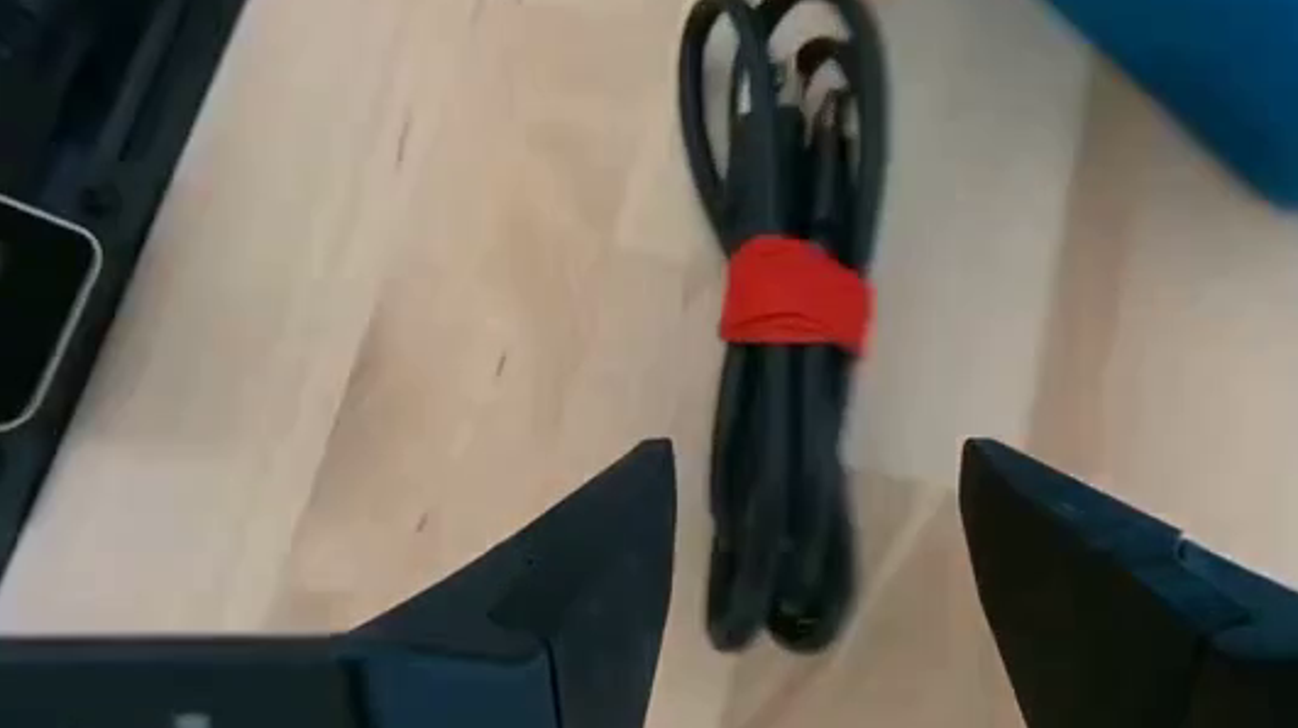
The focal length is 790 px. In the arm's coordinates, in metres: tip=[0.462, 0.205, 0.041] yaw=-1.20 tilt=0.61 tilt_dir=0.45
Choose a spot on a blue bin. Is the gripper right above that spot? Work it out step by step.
Blue bin: pixel (1294, 10)
Where the gripper would land: (826, 479)
Error right in the picture ≈ 0.075 m
Error up in the picture ≈ 0.072 m
Picture right, in the arm's axes = (cos(yaw), sin(yaw)) = (cos(-1.20), sin(-1.20)) = (0.362, -0.932)
Picture up, in the arm's axes = (-sin(yaw), cos(yaw)) = (0.932, 0.362)
Move = error right * picture right + error up * picture up = 0.075 * (0.362, -0.932) + 0.072 * (0.932, 0.362) = (0.094, -0.044) m
Goal = tip + move = (0.462, 0.205) + (0.094, -0.044) = (0.556, 0.161) m
Distance to move = sqrt(0.094^2 + (-0.044)^2) = 0.104 m
Lined up (within 0.02 m)? 0.104 >= 0.02, so no
